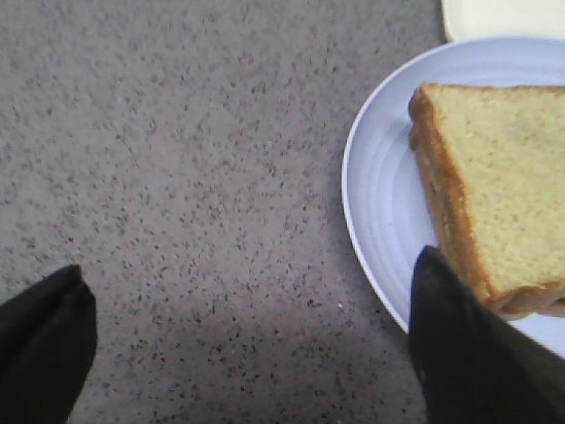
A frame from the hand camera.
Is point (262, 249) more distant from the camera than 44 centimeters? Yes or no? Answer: no
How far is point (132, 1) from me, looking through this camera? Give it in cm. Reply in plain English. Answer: In camera coordinates, point (132, 1) has a depth of 35.6 centimeters.
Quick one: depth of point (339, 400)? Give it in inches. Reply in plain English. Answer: The range from the camera to point (339, 400) is 9.3 inches.
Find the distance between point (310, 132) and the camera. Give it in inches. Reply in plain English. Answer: Looking through the camera, point (310, 132) is about 12.0 inches away.
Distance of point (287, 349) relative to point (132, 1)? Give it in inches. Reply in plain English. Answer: From point (132, 1) to point (287, 349) it is 10.5 inches.
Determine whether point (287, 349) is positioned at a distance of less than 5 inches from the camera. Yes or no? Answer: no
